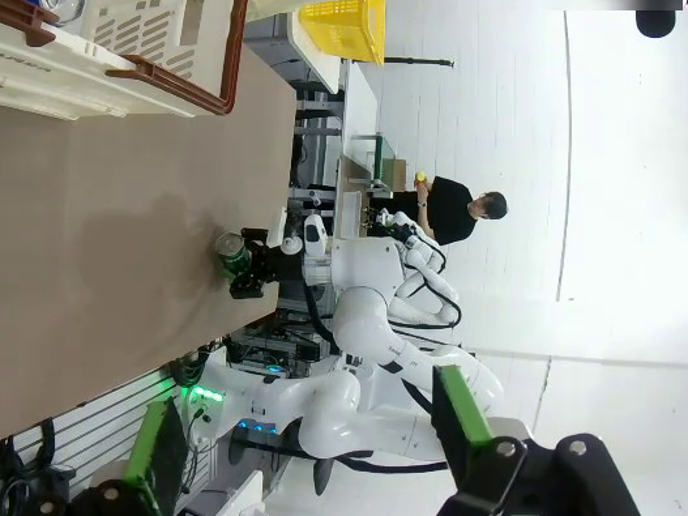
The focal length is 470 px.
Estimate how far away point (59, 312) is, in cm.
50.5
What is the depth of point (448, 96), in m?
4.379
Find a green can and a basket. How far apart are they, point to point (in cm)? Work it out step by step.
Green can: at (231, 248), depth ≈ 84.9 cm
Basket: at (345, 26), depth ≈ 122.1 cm
Gap in the image plane ≈ 67.1 cm
Depth gap = 122.1 − 84.9 = 37.2 cm
Straight-line distance = √(gap in the image plane² + depth gap²) = √(67.1² + 37.2²) = 76.7 cm
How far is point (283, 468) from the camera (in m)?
4.347
